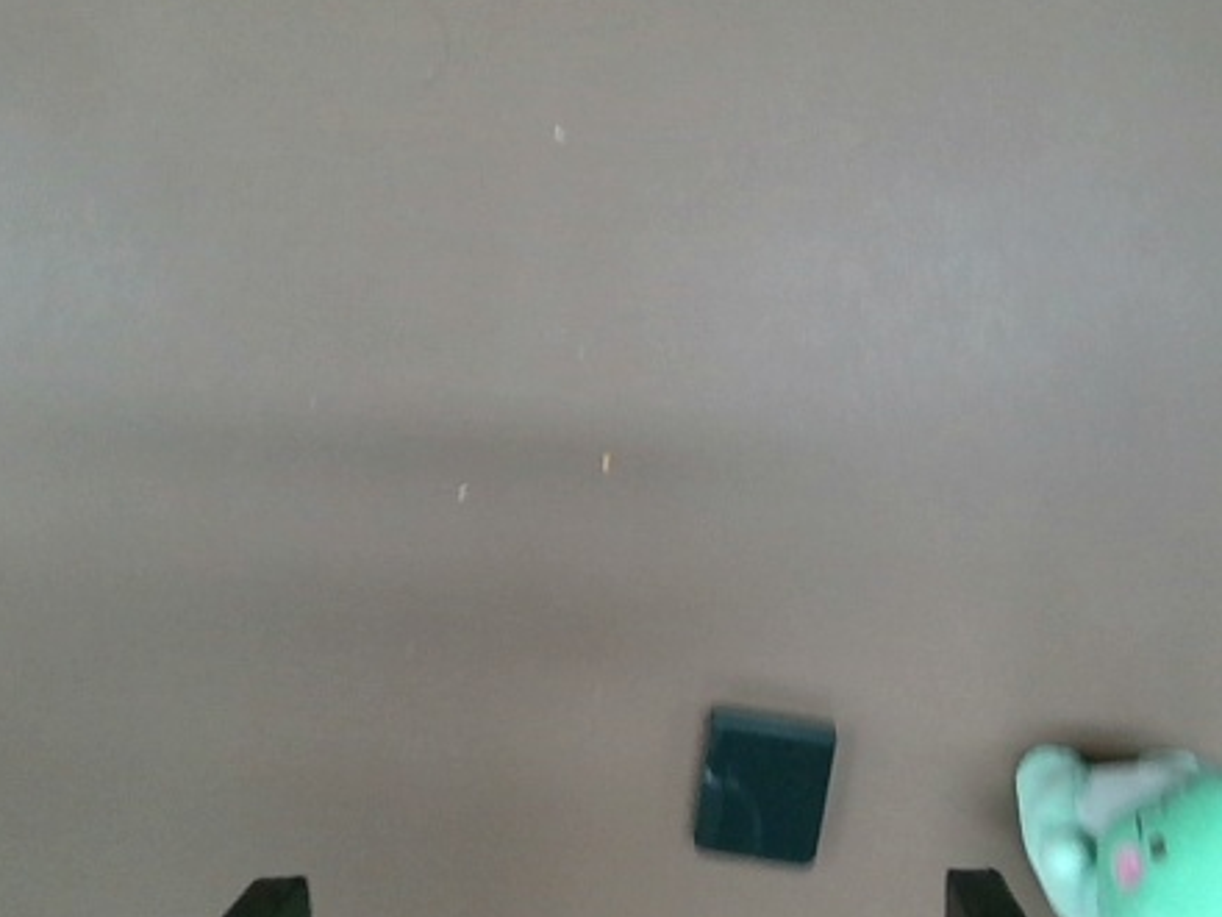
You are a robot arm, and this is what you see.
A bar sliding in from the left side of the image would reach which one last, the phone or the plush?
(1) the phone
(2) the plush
(2)
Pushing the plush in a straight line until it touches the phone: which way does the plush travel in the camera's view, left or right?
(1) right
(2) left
(2)
